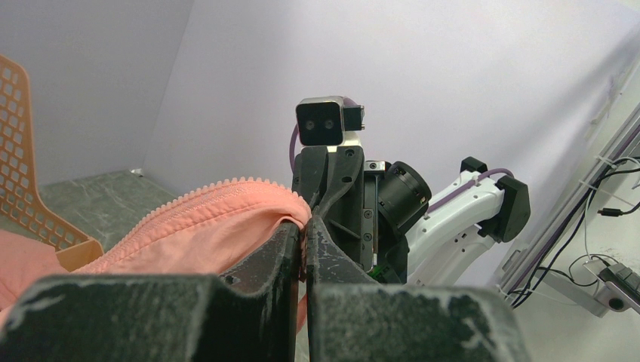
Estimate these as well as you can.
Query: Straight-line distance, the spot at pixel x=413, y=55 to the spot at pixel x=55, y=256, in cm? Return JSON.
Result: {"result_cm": 75.7}
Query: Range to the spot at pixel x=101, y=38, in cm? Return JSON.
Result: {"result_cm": 64.2}
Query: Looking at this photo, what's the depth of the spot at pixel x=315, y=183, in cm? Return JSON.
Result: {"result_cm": 24.4}
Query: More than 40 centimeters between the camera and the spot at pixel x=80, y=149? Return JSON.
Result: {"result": true}
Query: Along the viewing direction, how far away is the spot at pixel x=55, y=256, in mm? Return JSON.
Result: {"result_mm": 420}
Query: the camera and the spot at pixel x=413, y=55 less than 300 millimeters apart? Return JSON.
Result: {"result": false}
